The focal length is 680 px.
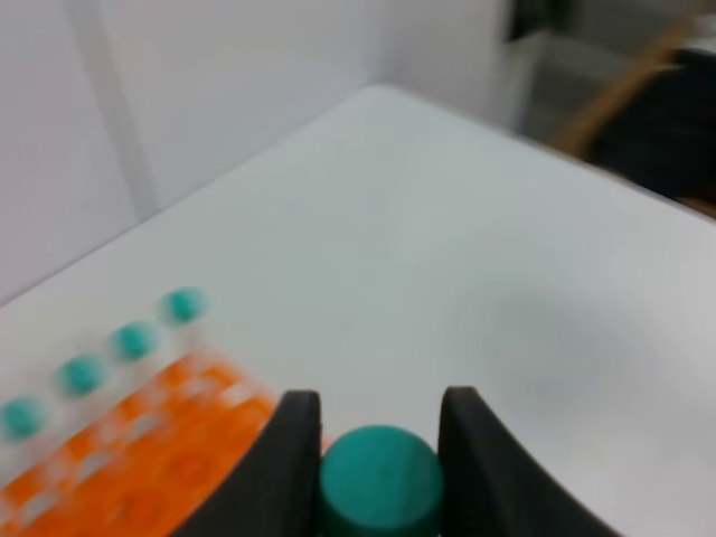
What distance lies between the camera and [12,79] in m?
0.446

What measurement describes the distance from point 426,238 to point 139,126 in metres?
0.262

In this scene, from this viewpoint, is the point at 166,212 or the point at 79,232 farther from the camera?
the point at 166,212

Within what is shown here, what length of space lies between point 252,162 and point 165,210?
0.109 meters

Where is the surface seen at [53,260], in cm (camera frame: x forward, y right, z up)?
(54.6, -24.8, 1.0)

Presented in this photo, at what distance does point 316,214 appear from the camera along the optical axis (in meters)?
0.638

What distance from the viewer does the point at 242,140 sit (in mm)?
638

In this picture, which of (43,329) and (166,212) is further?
(166,212)

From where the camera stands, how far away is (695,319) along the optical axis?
563 millimetres

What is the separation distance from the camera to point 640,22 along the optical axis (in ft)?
8.096

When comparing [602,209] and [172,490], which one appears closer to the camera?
[172,490]

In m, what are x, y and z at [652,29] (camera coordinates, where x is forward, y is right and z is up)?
(2.426, 1.021, 0.860)

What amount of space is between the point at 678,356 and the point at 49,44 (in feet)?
1.670

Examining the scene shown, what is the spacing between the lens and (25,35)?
0.438m

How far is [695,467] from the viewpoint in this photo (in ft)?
1.527

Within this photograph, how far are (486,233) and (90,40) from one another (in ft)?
1.190

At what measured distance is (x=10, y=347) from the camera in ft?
1.681

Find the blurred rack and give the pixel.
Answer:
(124, 471)
